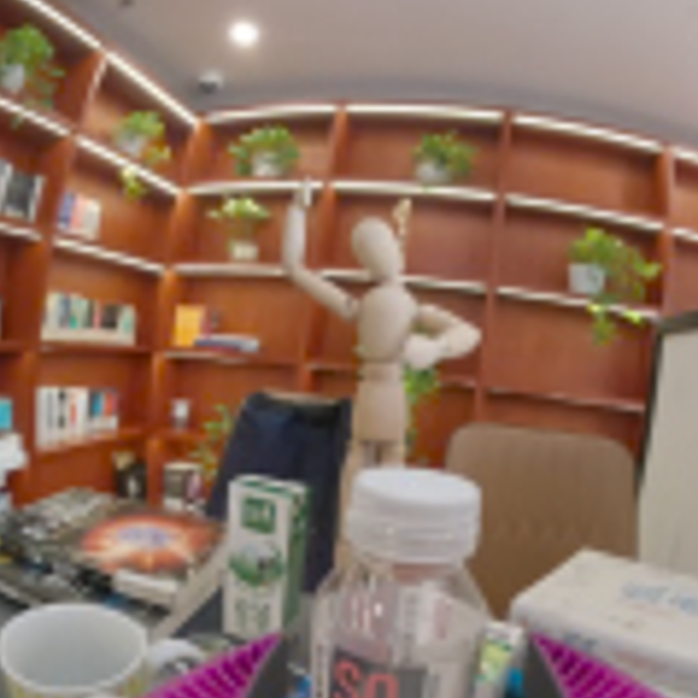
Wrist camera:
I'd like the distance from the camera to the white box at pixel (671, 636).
0.8 feet.
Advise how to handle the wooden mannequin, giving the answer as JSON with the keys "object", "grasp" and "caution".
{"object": "wooden mannequin", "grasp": "hold it gently around the torso", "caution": "avoid pulling on the jointed arms or knocking over nearby items"}
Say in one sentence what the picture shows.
A cluttered table with a clear bottle, a mug, a carton and a wooden mannequin stands in front of wooden bookshelves, seen from just above a magenta gripper.
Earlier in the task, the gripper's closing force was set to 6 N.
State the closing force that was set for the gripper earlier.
6 N
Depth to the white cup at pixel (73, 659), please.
Approximately 0.7 feet.
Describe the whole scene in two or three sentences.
A jointed wooden mannequin with one arm raised stands behind a clear bottle with a white cap, with a pale mug, a green-and-white carton and a white box nearby. Behind the table are two chairs and reddish-brown shelves holding books and potted green plants. The magenta fingers of the gripper show at the bottom edge.
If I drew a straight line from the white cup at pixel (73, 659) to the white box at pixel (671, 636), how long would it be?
Roughly 1.2 feet.
